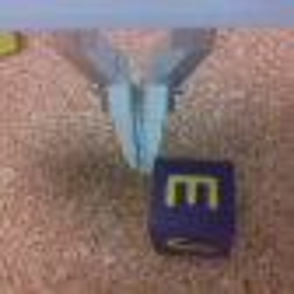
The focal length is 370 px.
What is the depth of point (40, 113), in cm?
22.7
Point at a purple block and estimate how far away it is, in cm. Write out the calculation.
Pixel: (194, 211)
Edge pixels: (152, 206), (232, 206)
Size in the image = 232 - 152 = 80 px
Actual size ~ 3.3 cm
Distance = focal length * actual size / size in the image = 370 * 3.3 / 80 = 15.3 cm
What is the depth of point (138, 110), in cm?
23.0
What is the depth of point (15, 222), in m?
0.193
